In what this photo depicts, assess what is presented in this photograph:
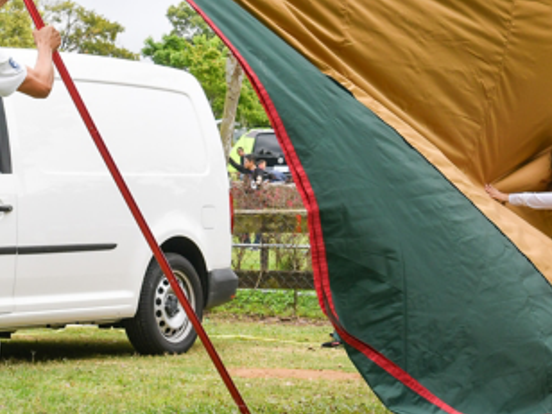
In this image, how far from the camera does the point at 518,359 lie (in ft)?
20.2

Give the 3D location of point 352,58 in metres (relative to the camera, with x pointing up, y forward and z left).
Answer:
(0.73, 6.26, -0.37)

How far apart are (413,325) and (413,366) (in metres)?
0.20

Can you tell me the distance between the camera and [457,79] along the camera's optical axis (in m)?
6.69

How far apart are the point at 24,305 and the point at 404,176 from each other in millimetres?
3289

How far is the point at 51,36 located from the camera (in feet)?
17.7

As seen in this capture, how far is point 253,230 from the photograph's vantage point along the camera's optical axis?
13.7 meters

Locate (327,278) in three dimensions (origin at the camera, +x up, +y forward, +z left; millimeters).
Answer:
(-338, 6093, -237)

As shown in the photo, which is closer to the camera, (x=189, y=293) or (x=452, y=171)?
(x=452, y=171)

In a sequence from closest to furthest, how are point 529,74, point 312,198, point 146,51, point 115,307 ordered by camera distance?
point 312,198
point 529,74
point 115,307
point 146,51

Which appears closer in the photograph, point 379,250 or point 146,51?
point 379,250

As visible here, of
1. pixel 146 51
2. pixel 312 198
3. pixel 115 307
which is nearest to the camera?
pixel 312 198

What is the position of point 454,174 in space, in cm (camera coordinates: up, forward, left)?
(16, 634, -87)

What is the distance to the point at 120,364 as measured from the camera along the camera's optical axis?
8.94 m

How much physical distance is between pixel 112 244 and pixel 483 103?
325 centimetres

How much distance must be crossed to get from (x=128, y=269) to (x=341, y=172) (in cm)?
354

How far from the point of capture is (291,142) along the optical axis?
5.97m

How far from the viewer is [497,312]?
6135 mm

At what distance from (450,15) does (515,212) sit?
1173 mm

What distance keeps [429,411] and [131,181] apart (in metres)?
3.85

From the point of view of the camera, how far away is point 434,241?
240 inches

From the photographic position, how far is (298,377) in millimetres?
8462
